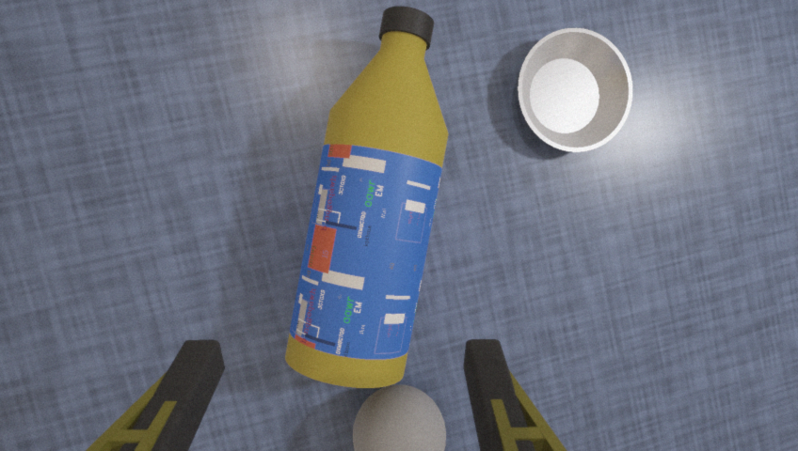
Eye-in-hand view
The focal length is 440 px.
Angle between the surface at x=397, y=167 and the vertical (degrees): 81
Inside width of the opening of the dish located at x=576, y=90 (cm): 7.5
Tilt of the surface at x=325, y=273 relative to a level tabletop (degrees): 37
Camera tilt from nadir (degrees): 8
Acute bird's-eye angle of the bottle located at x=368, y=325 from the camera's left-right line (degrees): 79
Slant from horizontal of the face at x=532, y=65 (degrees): 50
